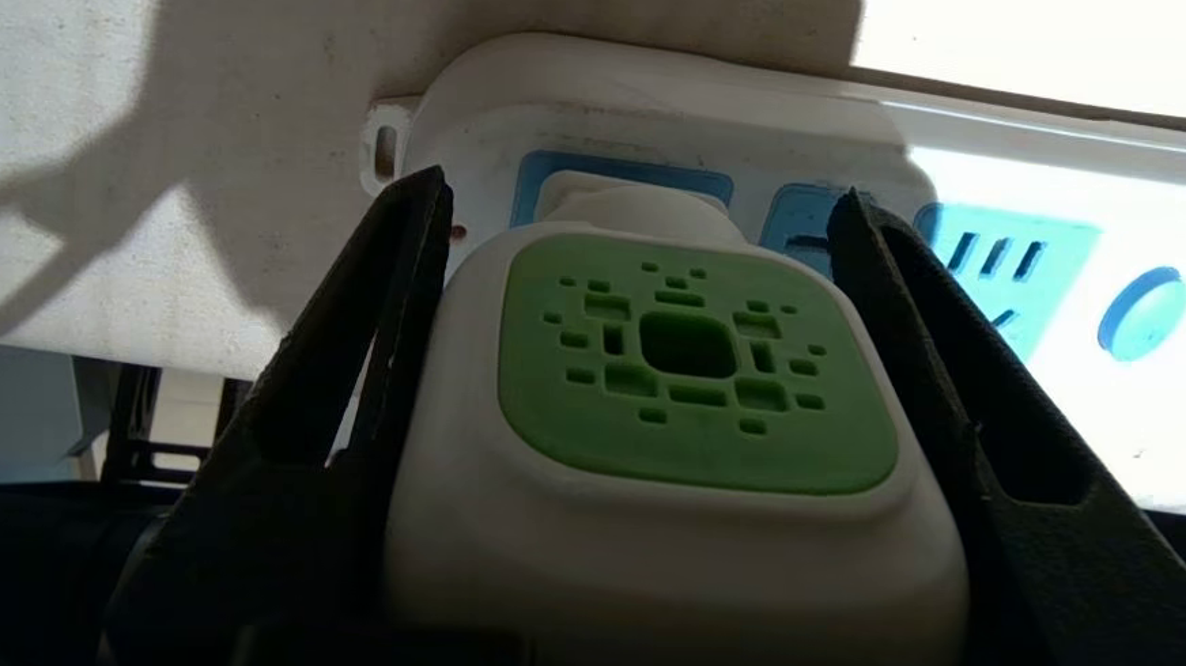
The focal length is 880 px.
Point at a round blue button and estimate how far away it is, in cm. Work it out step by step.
Position in the image: (1148, 307)
Edge pixels: (1107, 350), (1180, 277)
Span in the image = sqrt((1180 - 1107)^2 + (350 - 277)^2) = 103 px
Actual span: about 1.9 cm
Depth = focal length * actual span / span in the image = 880 * 1.9 / 103 = 16.2 cm
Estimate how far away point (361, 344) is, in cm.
9.6
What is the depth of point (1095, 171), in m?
0.158
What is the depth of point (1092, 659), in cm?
6.2
